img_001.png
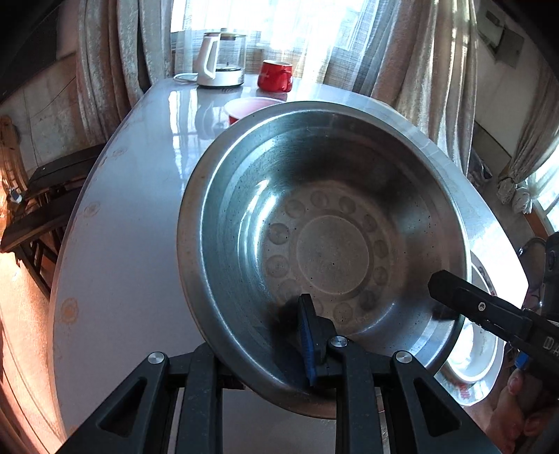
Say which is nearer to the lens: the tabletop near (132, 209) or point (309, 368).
Closer: point (309, 368)

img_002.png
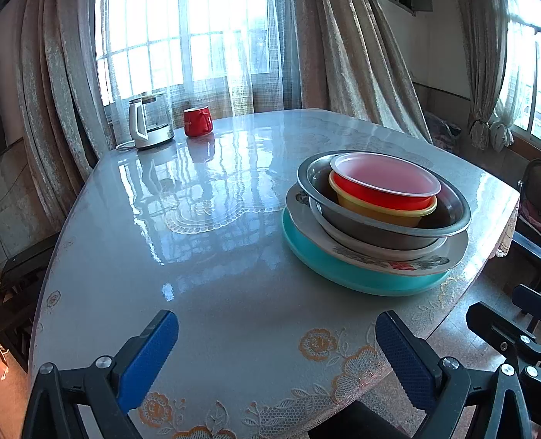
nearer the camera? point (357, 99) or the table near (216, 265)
It's the table near (216, 265).

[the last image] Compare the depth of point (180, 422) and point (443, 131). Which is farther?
It would be point (443, 131).

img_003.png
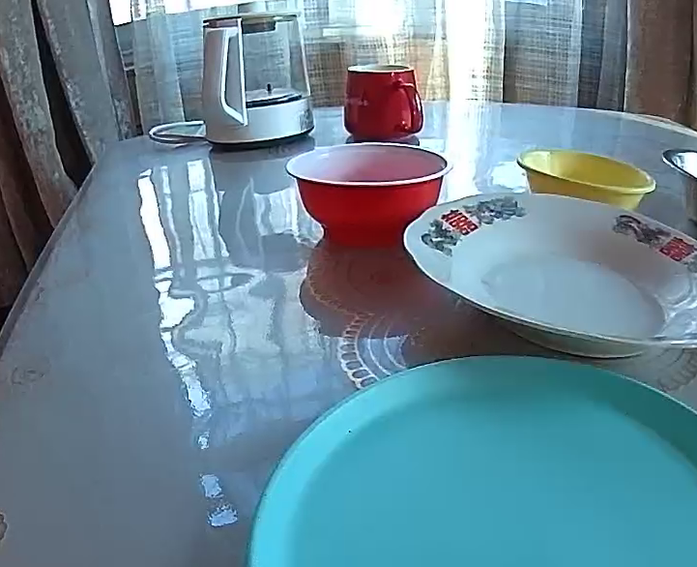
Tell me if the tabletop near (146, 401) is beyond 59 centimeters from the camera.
no

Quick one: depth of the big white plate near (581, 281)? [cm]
Approximately 35.3 centimeters.

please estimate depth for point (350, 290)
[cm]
About 34.8 centimeters from the camera.

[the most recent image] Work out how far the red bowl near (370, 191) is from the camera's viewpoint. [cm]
It's roughly 37.0 centimeters from the lens.

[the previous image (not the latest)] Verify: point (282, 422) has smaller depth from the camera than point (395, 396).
yes

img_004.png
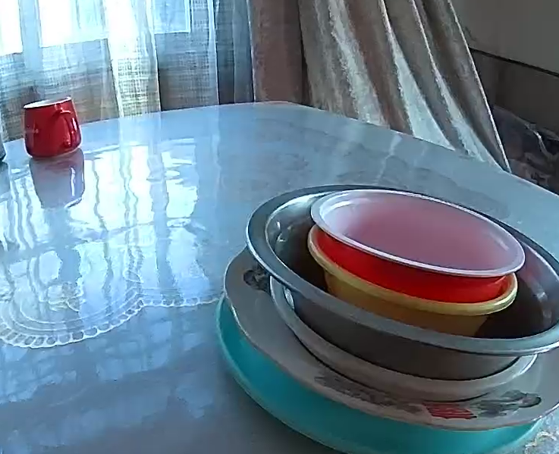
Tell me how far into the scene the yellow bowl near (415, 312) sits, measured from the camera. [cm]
It's about 19.0 centimeters away.

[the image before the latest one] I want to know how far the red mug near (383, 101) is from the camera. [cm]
It's about 66.4 centimeters away.

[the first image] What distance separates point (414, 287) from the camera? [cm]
Roughly 13.0 centimeters.

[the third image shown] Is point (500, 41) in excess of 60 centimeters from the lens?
yes

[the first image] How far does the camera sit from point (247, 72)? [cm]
The camera is 77.3 centimeters from point (247, 72).

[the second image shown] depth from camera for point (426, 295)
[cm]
I'd estimate 17.3 centimeters.

